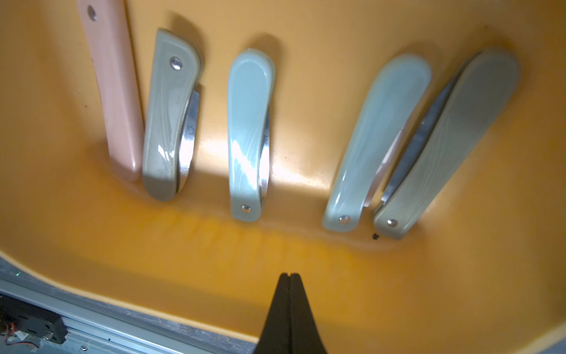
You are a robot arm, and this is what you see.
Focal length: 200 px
Measured across, the grey knife at pixel (447, 144) comes to 1 inch.
In reality, the pale teal knife at pixel (248, 134) is 1 inch wide.
The segment joining the grey-green knife at pixel (167, 123) and the grey knife at pixel (447, 144) has a length of 6 inches.
The length of the pale teal knife at pixel (248, 134) is about 4 inches.
